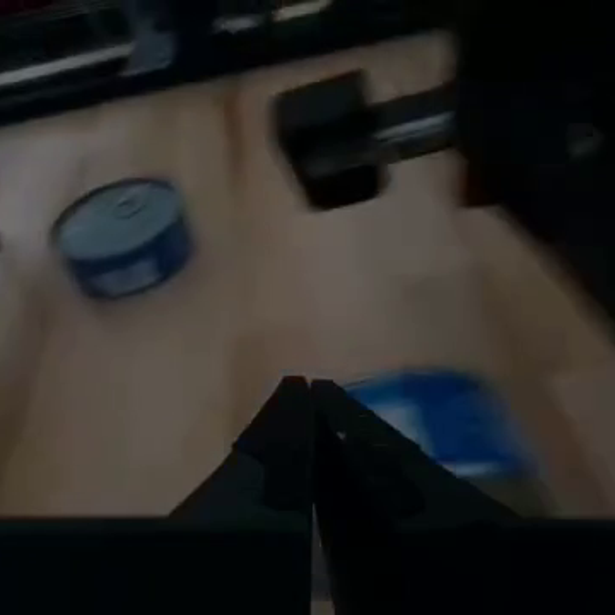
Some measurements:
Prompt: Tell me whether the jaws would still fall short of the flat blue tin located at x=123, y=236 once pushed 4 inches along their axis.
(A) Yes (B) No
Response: (A)

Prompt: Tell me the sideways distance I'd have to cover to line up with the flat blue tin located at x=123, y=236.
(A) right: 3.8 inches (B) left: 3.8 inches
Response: (B)

